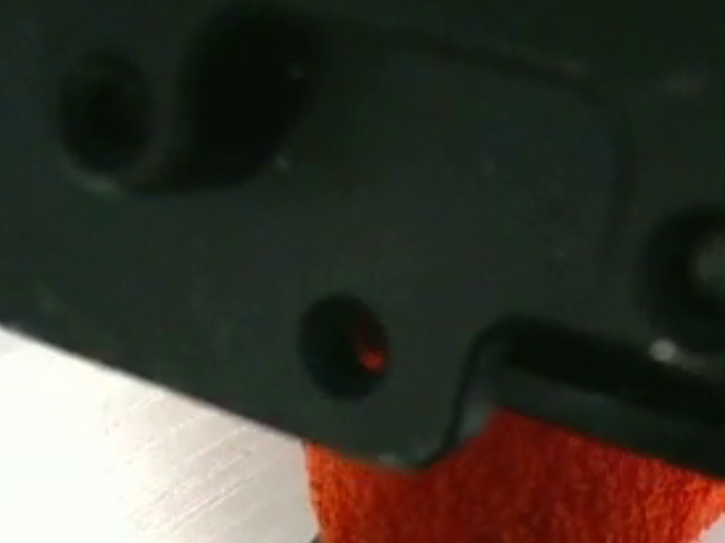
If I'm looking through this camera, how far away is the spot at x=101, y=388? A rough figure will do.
148 mm.

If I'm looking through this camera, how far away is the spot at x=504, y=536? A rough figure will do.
98 mm.

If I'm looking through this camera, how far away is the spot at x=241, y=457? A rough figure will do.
151 mm.

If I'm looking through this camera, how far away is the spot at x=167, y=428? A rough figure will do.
149 mm.

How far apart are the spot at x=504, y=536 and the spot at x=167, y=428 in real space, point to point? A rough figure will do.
63 mm.

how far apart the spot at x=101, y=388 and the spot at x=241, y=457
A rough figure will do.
19 mm.

